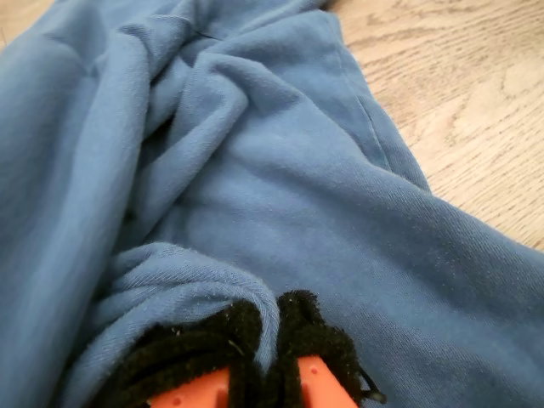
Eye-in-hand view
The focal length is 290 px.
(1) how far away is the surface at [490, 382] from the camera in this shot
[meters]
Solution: roughly 0.094 meters
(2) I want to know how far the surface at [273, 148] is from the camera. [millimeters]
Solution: roughly 128 millimeters
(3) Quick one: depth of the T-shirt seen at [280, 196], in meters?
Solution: roughly 0.124 meters
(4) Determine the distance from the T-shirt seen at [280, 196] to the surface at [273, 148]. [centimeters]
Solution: roughly 2.2 centimeters
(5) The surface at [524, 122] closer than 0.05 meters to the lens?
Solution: no
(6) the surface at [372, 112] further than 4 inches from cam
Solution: yes
